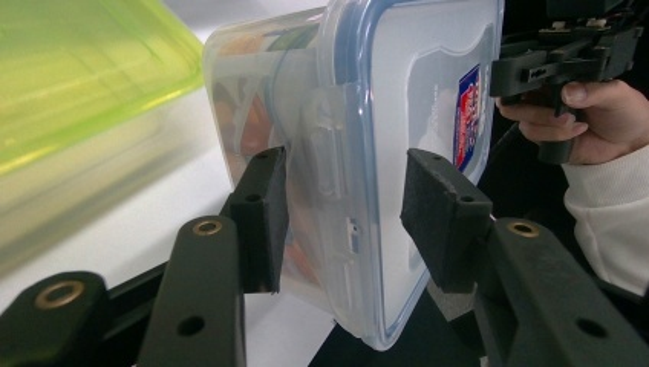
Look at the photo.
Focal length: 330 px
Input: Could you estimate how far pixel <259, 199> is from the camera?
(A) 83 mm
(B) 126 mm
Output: A
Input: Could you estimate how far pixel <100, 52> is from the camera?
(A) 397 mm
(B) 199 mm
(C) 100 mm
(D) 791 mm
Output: B
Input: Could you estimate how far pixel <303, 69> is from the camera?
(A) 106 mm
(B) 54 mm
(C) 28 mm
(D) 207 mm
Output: A
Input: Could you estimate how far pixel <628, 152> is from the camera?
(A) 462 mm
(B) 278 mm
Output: B
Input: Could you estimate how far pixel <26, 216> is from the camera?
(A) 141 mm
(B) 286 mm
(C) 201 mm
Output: A
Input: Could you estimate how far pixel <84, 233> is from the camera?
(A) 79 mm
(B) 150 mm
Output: B
